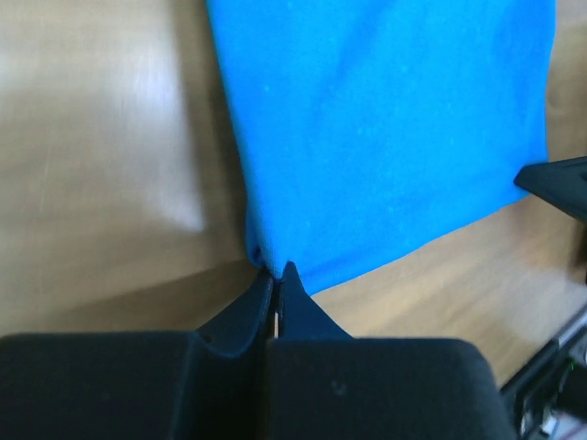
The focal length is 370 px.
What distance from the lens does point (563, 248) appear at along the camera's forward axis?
0.369m

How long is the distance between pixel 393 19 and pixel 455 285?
17.6 cm

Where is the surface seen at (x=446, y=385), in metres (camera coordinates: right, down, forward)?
(0.013, 0.014, 0.030)

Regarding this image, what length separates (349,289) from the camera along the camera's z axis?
0.188m

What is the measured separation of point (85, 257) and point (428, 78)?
0.574 feet

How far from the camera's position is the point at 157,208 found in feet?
0.407

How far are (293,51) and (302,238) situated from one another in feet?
0.241

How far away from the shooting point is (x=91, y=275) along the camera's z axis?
11.5cm

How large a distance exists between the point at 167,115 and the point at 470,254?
224mm

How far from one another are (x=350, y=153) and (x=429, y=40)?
0.076 meters

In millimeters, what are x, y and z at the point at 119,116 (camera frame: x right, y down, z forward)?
(-54, -32, 112)

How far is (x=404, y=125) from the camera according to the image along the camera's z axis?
18.2 cm

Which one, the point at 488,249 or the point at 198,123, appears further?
the point at 488,249

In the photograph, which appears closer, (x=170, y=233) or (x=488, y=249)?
(x=170, y=233)

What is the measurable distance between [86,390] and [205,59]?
117 mm

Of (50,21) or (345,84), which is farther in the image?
(345,84)

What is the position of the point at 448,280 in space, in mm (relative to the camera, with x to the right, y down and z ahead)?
(105, 41, 246)

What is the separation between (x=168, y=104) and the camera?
0.394 ft

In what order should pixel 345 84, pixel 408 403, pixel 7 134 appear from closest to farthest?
1. pixel 408 403
2. pixel 7 134
3. pixel 345 84

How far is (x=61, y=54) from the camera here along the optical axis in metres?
0.101

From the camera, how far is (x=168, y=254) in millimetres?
129

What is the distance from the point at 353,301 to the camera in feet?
0.629

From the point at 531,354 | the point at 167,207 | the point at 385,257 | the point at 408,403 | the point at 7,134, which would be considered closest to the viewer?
the point at 408,403
